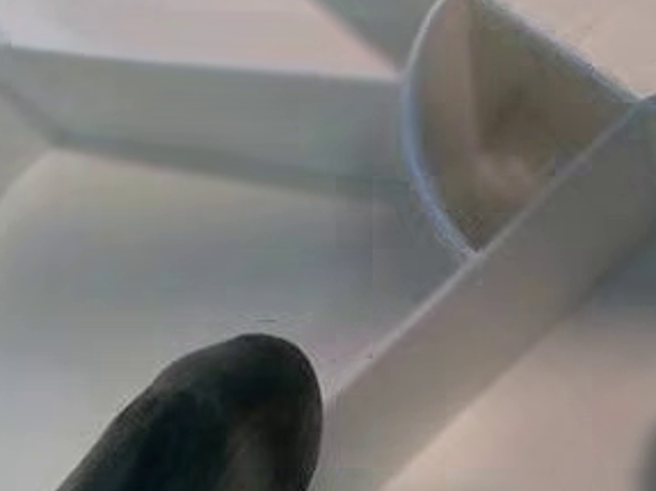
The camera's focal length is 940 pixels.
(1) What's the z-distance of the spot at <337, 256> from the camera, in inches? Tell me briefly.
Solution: About 6.7 in.
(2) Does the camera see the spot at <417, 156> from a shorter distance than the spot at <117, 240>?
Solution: Yes.
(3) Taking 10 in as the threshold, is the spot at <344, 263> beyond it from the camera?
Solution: No.
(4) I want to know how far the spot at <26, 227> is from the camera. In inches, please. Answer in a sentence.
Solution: The spot at <26, 227> sits about 7.9 in away.
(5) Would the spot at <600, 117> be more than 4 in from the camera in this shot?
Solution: Yes.
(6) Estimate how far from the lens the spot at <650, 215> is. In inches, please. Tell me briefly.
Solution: Depth: 5.6 in.
